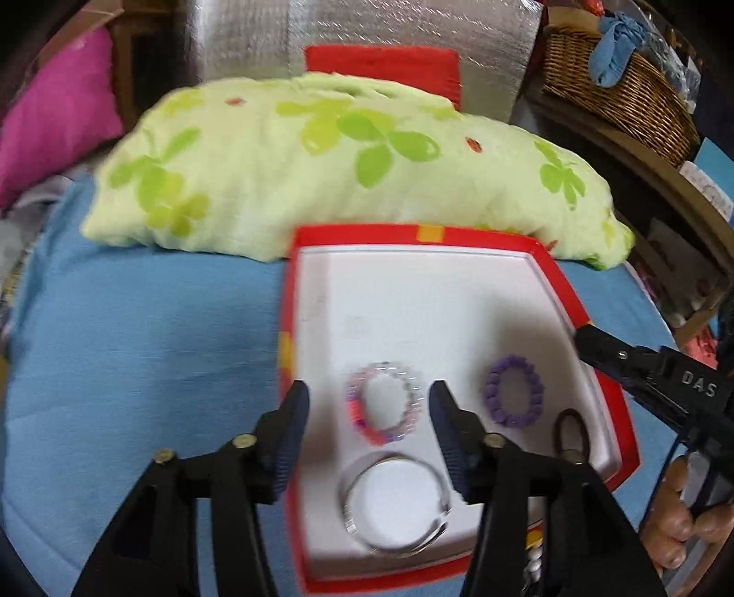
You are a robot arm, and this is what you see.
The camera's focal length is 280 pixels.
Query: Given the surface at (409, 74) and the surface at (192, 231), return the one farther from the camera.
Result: The more distant is the surface at (409, 74).
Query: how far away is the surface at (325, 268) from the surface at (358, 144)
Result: About 112 mm apart.
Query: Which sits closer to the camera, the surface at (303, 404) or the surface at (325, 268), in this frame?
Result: The surface at (303, 404) is closer.
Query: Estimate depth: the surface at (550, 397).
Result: Roughly 186 mm from the viewpoint.
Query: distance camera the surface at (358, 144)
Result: Around 203 mm.
